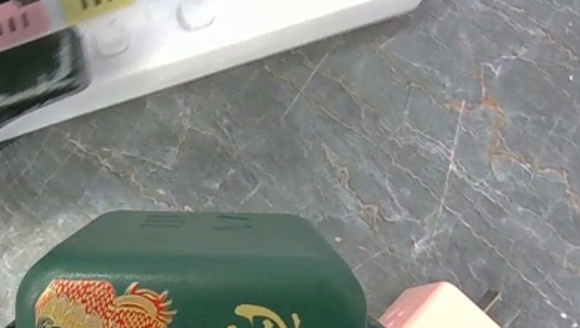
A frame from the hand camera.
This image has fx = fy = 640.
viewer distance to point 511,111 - 35 cm
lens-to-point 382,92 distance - 34 cm
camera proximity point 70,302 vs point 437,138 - Point 70,302
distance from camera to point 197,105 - 33 cm
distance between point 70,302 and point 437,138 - 27 cm
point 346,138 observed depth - 33 cm
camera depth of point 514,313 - 32 cm
